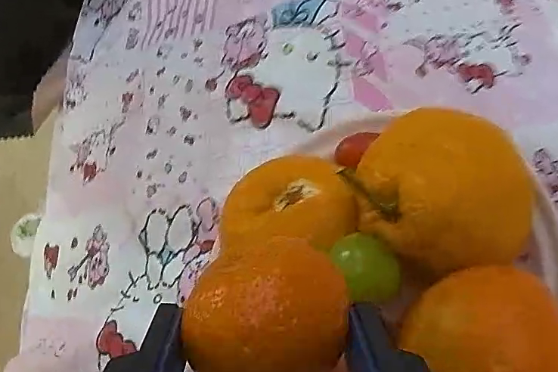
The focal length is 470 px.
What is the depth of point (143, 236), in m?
0.346
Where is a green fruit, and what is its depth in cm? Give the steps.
Location: (369, 269)
Endpoints: (352, 234), (385, 301)
Span in pixels = √((385 − 352)² + (301 − 234)²) = 75 px
Real span ≈ 2.9 cm
Distance = focal length × real span ÷ span in pixels = 470 × 2.9 ÷ 75 = 18.2 cm
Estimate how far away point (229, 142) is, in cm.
34.2
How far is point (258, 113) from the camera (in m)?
0.338
